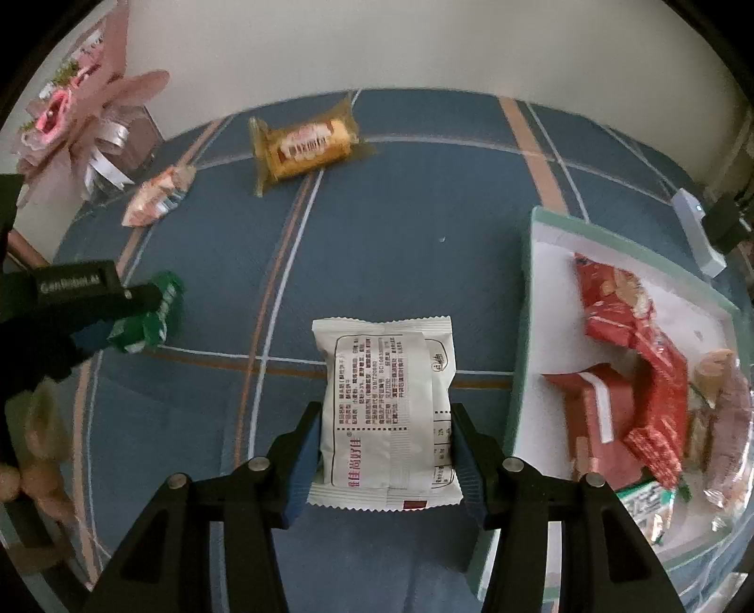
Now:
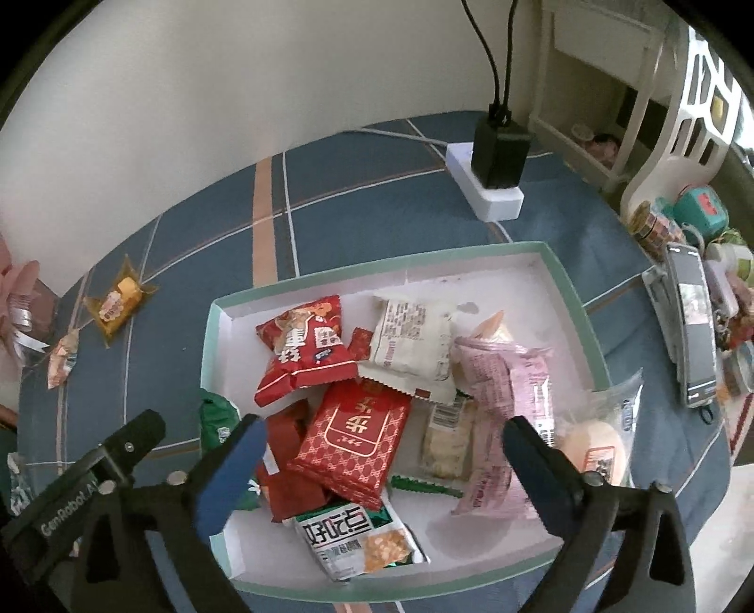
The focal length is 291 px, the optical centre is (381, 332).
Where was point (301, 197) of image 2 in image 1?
[570, 157]
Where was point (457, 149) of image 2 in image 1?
[688, 199]
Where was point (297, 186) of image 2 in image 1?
[558, 143]
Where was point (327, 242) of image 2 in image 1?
[608, 216]
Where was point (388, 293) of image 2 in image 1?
[661, 293]
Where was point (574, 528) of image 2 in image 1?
on the gripper
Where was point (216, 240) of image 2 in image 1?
[473, 144]
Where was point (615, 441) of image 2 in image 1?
out of view
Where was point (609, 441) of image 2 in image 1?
out of view
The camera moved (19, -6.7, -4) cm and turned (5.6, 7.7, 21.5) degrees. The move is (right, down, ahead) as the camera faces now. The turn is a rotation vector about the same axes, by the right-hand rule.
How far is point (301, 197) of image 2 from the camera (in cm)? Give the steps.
Same point in image 1: (570, 157)
Lens distortion: too large to triangulate
Depth by eye ≈ 31.1 cm
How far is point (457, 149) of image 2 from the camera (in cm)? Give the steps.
Same point in image 1: (688, 199)
Lens distortion: too large to triangulate
Depth by eye ≈ 28.3 cm
